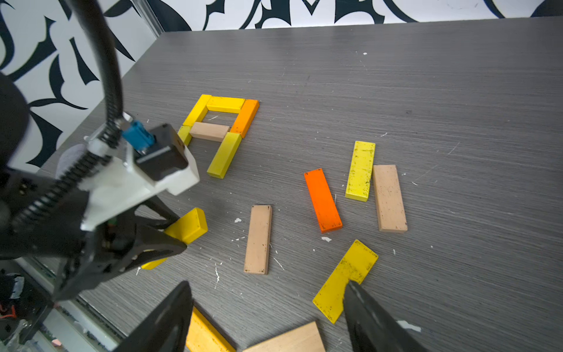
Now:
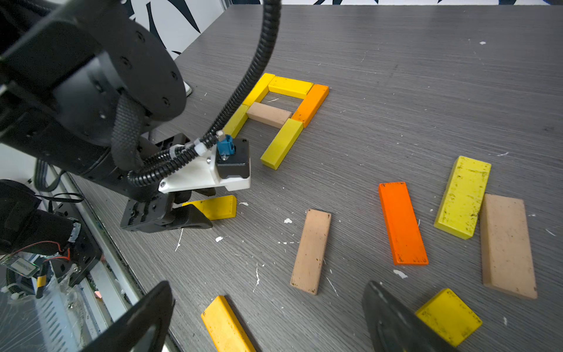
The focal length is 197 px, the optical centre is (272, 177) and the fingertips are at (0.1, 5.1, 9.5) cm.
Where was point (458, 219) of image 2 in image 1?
[358, 188]
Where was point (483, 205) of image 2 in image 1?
[373, 174]
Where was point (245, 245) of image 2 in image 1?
[203, 250]
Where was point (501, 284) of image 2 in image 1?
[387, 226]
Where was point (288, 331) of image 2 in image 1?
[248, 310]
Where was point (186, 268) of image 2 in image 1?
[150, 287]
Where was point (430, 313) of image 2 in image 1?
[346, 261]
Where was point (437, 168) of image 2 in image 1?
[343, 153]
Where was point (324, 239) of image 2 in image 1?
[267, 227]
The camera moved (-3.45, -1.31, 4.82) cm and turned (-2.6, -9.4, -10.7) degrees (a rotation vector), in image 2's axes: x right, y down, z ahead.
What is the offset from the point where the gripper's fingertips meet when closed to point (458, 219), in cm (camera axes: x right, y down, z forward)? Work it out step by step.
Match in image 1: (358, 188)
Lens distortion: small
Corrected for the turn = (358, 188) rotated by (2.6, 9.4, 10.7) degrees = (396, 200)
Parallax in x = 396 − 458 = -62 px
Pixels from centre = 396 − 272 = 124 px
Depth = (focal length × move right − pixels from centre × move ahead) ÷ parallax = (197 × (-3.45) − 124 × 4.82) ÷ (-62) = (-679.65 − 597.68) ÷ (-62) = -1277.33 ÷ (-62) = 20.6 cm
Right of the camera ≈ 19.5 cm
Down from the camera ≈ 4.1 cm
Offset = (right, down, depth) − fingertips = (19.5, 4.1, 20.6) − (0.1, 5.1, 9.5) = (19.4, -1.0, 11.1) cm
Between the fingers? no
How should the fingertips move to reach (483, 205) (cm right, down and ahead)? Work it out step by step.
Match in image 1: (373, 174)
Lens distortion: small
Corrected for the turn = (373, 174) rotated by (2.6, 9.4, 10.7) degrees = (417, 188)
Parallax in x = 417 − 483 = -66 px
Pixels from centre = 417 − 272 = 145 px
Depth = (focal length × move right − pixels from centre × move ahead) ÷ parallax = (197 × (-3.45) − 145 × 4.82) ÷ (-66) = (-679.65 − 698.9) ÷ (-66) = -1378.55 ÷ (-66) = 20.9 cm
Right of the camera ≈ 22.6 cm
Down from the camera ≈ 2.8 cm
Offset = (right, down, depth) − fingertips = (22.6, 2.8, 20.9) − (0.1, 5.1, 9.5) = (22.5, -2.3, 11.4) cm
Between the fingers? no
